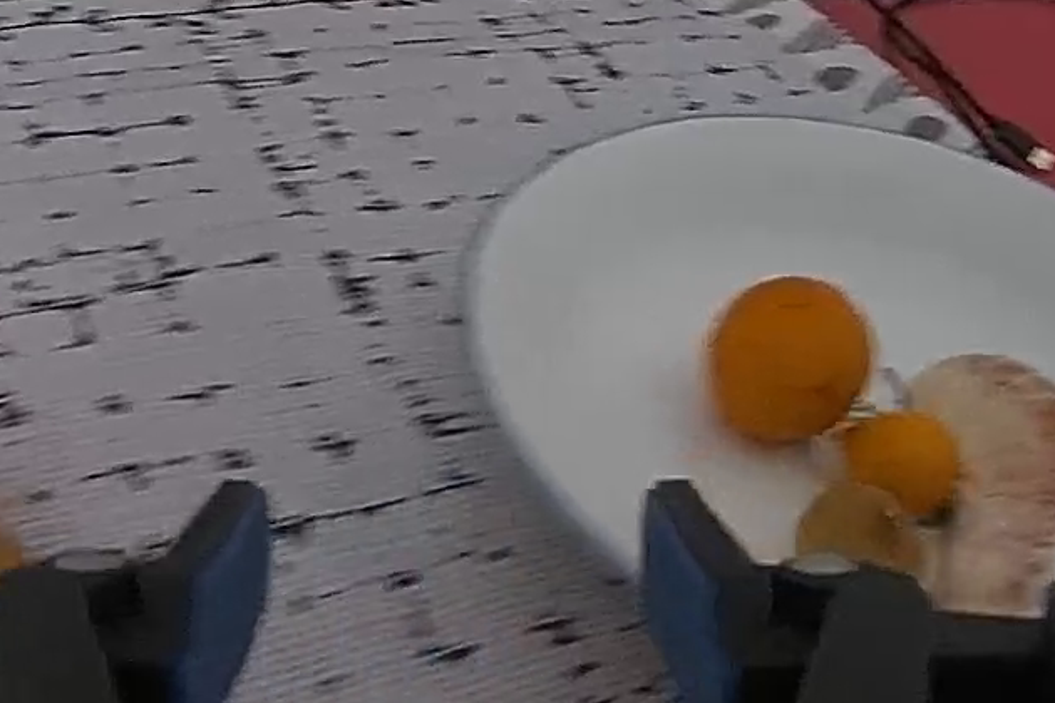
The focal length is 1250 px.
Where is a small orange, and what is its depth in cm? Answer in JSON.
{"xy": [794, 347], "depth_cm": 26.3}
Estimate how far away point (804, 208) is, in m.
0.332
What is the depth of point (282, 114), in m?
0.379
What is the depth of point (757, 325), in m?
0.268
